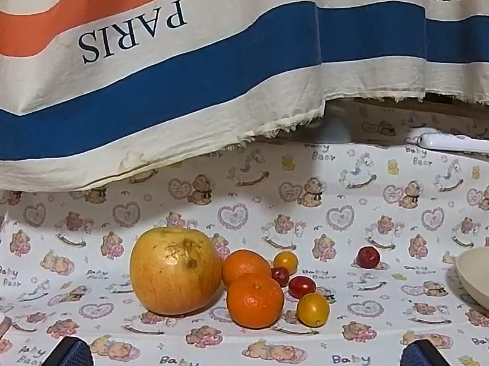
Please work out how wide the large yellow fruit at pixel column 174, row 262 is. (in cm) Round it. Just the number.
8
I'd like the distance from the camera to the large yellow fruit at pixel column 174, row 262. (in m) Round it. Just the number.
0.30
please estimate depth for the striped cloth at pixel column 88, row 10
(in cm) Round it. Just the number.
30
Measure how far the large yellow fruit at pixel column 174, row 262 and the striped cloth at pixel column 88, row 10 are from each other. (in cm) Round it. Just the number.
28
